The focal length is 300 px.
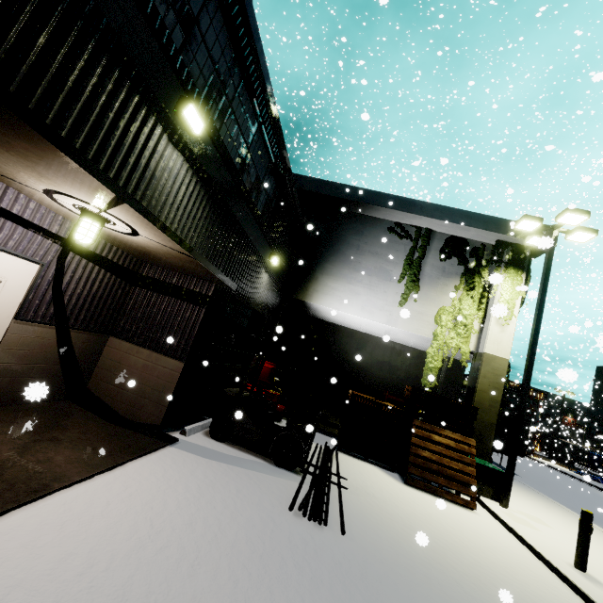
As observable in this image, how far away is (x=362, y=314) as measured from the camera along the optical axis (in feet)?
44.8

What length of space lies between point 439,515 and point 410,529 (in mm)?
1844

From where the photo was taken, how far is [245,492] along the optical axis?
17.0 ft

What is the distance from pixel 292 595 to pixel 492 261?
1367 centimetres

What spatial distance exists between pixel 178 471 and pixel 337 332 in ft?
43.3

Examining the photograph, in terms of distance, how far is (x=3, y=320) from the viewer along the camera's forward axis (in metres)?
4.85

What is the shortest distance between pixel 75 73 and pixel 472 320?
46.1 ft

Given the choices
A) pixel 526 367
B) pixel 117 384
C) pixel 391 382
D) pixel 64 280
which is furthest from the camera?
pixel 391 382

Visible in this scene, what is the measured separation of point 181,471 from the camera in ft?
16.9

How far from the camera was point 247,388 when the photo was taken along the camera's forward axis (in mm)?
9711

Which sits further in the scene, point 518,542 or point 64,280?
point 518,542

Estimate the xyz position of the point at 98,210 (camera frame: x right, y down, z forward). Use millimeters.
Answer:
(-2744, -1229, 4074)

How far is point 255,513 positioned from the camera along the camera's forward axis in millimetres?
4645

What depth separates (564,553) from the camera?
707 centimetres

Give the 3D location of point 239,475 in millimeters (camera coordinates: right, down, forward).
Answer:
(-1178, 3317, 5754)

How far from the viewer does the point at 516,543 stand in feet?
23.4

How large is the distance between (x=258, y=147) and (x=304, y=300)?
25.5 feet

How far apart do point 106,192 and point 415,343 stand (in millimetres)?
15011

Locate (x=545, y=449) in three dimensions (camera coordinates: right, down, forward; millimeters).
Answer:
(43588, 26455, 53750)

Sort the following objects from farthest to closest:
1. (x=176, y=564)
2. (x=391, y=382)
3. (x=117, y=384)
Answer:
(x=391, y=382) > (x=117, y=384) > (x=176, y=564)

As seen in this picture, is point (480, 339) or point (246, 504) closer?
point (246, 504)

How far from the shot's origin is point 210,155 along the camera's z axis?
5.45 m

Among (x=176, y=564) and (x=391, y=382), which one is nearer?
(x=176, y=564)
